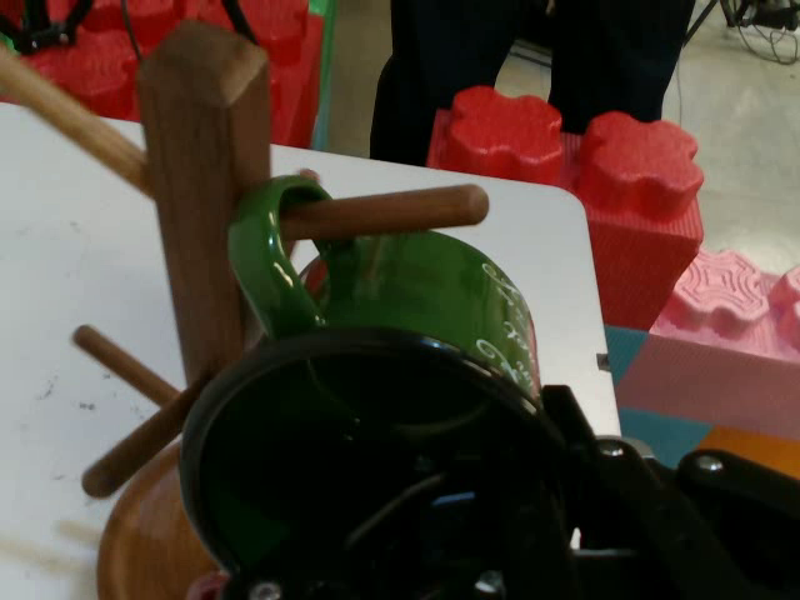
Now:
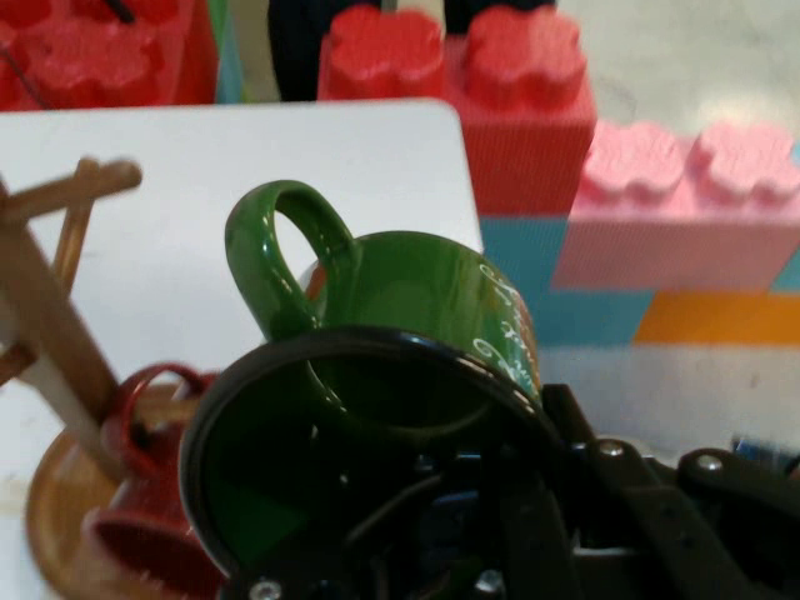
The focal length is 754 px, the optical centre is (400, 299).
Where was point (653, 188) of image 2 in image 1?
[736, 319]
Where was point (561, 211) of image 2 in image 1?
[642, 327]
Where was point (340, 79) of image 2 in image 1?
[458, 151]
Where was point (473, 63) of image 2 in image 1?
[590, 159]
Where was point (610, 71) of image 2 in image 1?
hidden
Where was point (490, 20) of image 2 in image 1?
[611, 122]
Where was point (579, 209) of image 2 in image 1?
[659, 328]
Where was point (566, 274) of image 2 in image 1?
[629, 390]
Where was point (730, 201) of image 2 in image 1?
out of view
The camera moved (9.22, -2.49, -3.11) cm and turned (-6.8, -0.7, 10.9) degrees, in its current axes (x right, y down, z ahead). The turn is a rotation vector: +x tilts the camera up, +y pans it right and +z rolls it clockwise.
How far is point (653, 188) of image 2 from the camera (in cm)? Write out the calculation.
In image 1: (736, 319)
Lens distortion: small
With the camera's turn undone = (736, 319) rotated by (6.8, 0.7, -10.9) degrees = (739, 164)
Disparity in x = 739 − 653 = 86 px
Pixels from centre = 739 − 400 = 339 px
Depth = (focal length × move right − pixels from centre × move ahead) / disparity = (754 × 9.22 − 339 × (-3.11)) / 86 = (6951.88 − (-1054.29)) / 86 = 8006.17 / 86 = 93.1 cm
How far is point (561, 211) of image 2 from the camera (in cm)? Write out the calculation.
In image 1: (642, 327)
Lens distortion: small
With the camera's turn undone = (642, 327) rotated by (6.8, 0.7, -10.9) degrees = (646, 190)
Disparity in x = 646 − 561 = 85 px
Pixels from centre = 646 − 400 = 246 px
Depth = (focal length × move right − pixels from centre × move ahead) / disparity = (754 × 9.22 − 246 × (-3.11)) / 85 = (6951.88 − (-765.06)) / 85 = 7716.94 / 85 = 90.8 cm
